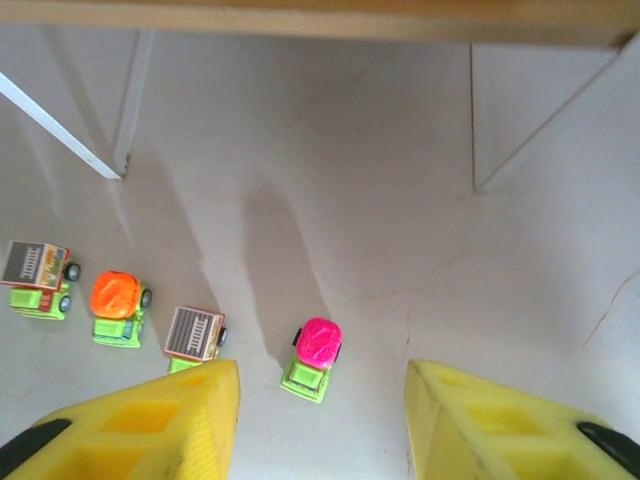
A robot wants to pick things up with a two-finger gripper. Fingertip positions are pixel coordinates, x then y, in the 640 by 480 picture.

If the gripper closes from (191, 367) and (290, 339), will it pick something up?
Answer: No

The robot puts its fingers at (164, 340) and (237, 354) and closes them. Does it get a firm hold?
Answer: Yes

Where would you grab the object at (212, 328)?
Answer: [[206, 396], [210, 278]]

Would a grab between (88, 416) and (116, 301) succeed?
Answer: No

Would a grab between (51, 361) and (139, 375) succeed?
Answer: No

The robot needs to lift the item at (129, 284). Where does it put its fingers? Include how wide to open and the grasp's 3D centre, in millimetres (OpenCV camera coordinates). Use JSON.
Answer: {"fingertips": [[88, 306], [167, 313]], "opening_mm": 56, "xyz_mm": [-131, 48, 270]}

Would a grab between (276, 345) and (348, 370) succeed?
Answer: Yes

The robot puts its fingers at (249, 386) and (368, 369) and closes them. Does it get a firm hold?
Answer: Yes

